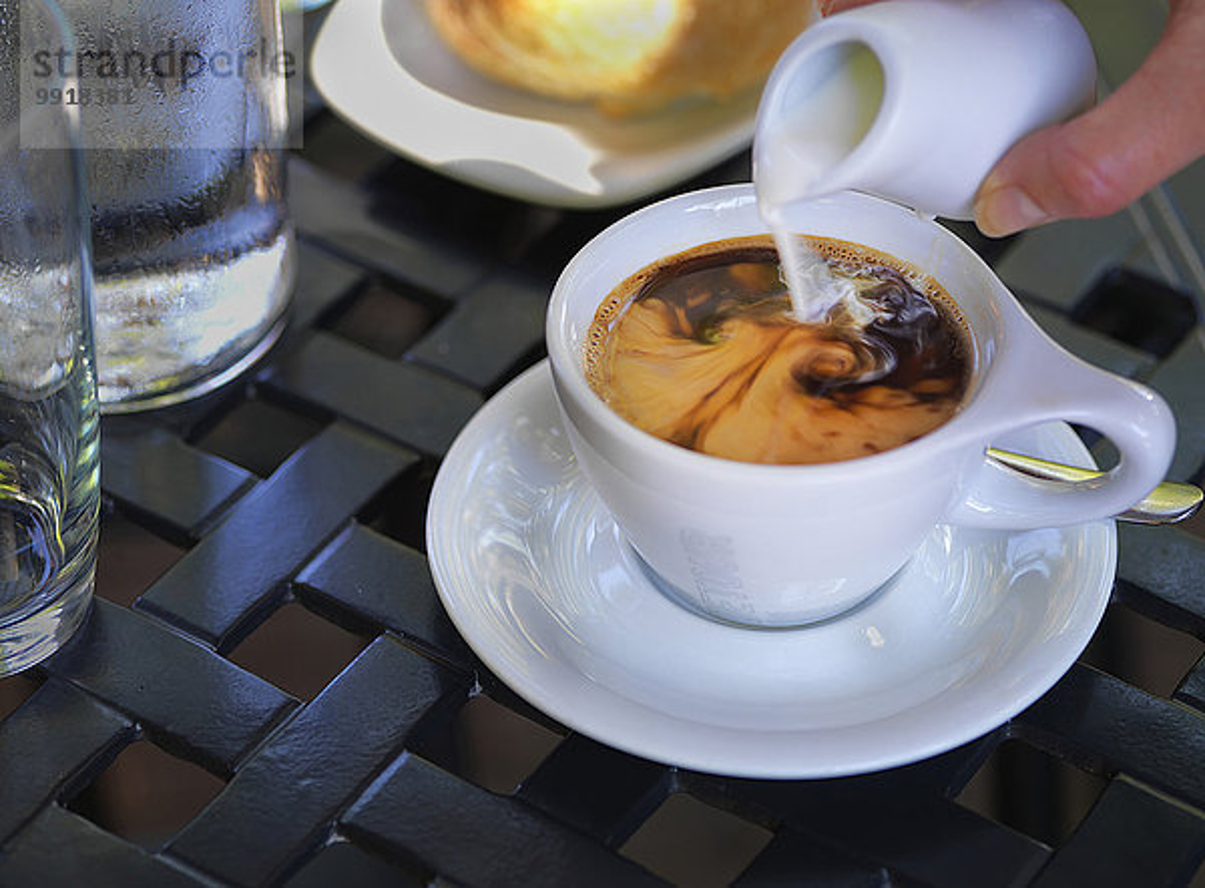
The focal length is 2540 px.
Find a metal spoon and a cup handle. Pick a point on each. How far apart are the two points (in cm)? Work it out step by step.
Metal spoon: at (1141, 513), depth ~ 59.1 cm
Cup handle: at (1079, 406), depth ~ 52.5 cm
Offset across the image ~ 3.6 cm
Depth offset = 59.1 - 52.5 = 6.6 cm
Straight-line distance = sqrt(offset across the image**2 + depth offset**2) = sqrt(3.6**2 + 6.6**2) = 7.5 cm
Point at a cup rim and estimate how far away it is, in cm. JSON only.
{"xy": [713, 465], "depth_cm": 52.3}
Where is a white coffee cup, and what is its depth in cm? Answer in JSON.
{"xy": [860, 499], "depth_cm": 52.5}
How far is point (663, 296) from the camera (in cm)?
60.3
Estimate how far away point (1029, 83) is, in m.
0.536
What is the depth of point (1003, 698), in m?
0.532
